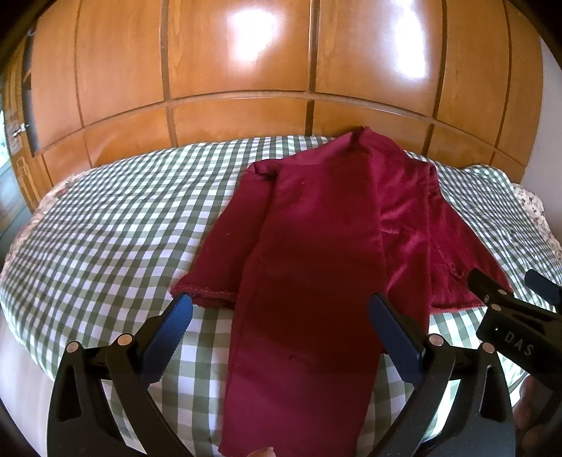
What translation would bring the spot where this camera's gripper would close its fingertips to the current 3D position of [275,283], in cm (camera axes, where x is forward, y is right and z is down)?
(5.1, -0.5, 0.7)

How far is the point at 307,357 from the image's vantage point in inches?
5.40

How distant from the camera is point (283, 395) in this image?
118mm

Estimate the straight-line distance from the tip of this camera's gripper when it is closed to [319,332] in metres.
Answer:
0.052

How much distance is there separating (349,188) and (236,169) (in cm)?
21.4

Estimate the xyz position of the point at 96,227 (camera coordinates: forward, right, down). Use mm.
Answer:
(246, -287, -9)

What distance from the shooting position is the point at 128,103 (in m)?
0.429

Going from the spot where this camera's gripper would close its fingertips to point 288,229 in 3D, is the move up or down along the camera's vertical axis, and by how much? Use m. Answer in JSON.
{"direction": "up", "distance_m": 0.039}

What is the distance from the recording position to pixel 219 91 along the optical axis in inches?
17.85

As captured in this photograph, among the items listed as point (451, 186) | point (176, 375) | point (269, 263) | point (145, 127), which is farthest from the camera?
point (145, 127)

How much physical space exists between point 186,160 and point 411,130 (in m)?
0.625

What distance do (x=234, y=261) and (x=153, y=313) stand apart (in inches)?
3.88

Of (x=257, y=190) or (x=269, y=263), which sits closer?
(x=269, y=263)

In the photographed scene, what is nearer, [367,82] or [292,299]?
[292,299]

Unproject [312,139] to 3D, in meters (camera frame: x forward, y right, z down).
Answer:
(0.521, 0.078, -0.244)

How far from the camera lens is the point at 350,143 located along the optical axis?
1.395ft

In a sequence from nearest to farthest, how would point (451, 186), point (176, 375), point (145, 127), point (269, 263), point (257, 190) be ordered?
point (176, 375) < point (269, 263) < point (257, 190) < point (451, 186) < point (145, 127)

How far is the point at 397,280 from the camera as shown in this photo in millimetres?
194

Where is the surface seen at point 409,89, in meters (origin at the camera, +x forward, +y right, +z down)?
(0.435, 0.360, -0.409)

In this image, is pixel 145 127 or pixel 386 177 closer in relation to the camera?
pixel 386 177

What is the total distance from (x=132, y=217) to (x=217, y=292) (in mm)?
201

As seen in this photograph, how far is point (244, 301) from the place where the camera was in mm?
170

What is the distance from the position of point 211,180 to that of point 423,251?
33.6 cm

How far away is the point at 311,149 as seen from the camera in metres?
0.384

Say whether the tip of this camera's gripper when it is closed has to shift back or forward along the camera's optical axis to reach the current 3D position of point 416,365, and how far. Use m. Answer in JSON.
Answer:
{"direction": "back", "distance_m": 0.075}

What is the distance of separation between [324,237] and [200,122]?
0.490 metres

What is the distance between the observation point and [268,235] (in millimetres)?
222
